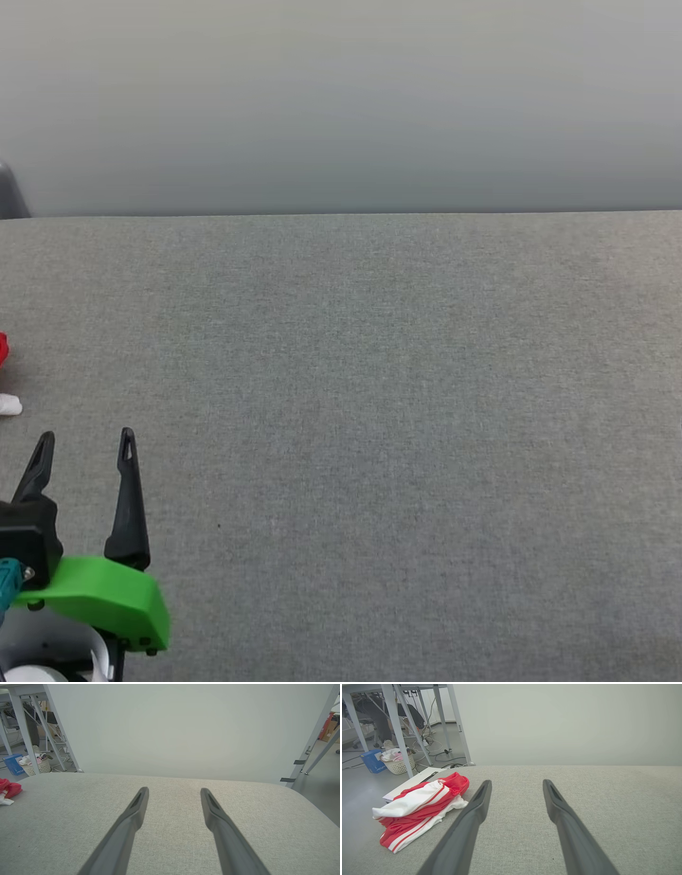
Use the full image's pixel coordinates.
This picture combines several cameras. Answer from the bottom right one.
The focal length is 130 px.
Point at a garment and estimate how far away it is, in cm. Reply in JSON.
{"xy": [419, 808], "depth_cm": 24.5}
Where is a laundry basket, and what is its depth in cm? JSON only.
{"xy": [398, 764], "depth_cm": 110.3}
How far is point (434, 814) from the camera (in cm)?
26.2
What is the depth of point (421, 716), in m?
2.24
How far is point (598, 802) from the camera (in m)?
0.29
